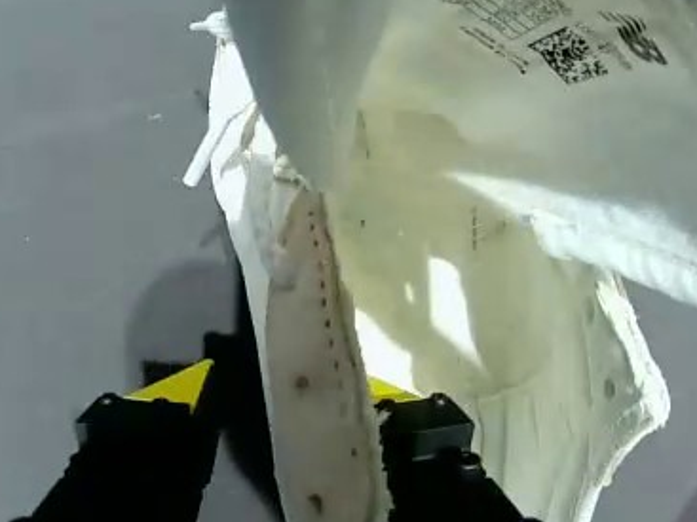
Please compute the straight-line distance between point <528, 319> and point <44, 6>.
A: 8 inches
B: 11 inches
B
Please compute the straight-line distance between point <139, 21> and point <63, 112>.
A: 4 inches
B: 2 inches
B
Please compute the straight-line distance between point <460, 433> and point <76, 103>.
A: 3 inches
B: 4 inches
C: 5 inches
D: 8 inches
D
In this picture, how far from the camera is point <460, 433>? No need to be exact.
3 inches
Guess how far point <76, 103> is from the lens.
A: 6 inches
B: 3 inches
C: 1 inch
A
I'd like the distance from the camera to point <528, 319>.
A: 17 inches
B: 6 inches
C: 10 inches
B
